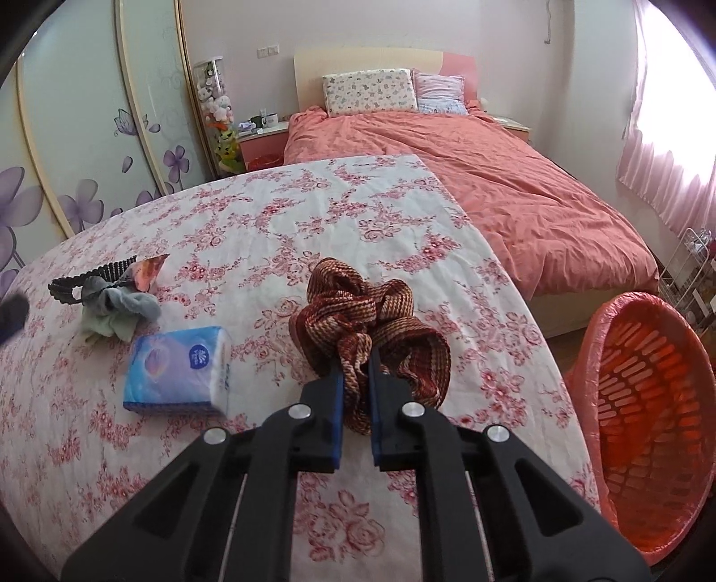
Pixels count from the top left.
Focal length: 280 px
The spot at [148, 184] and the spot at [507, 218]: which of them is farther from the lens?
spot at [148, 184]
Now find how far the spot at [439, 176] is from the spot at [507, 218]. Give it in centimeters. Digits only.
33.8
I need the actual distance from the spot at [148, 184] to the spot at [429, 237], not the on-screen one. Give it in centimeters. Digits only.
178.5
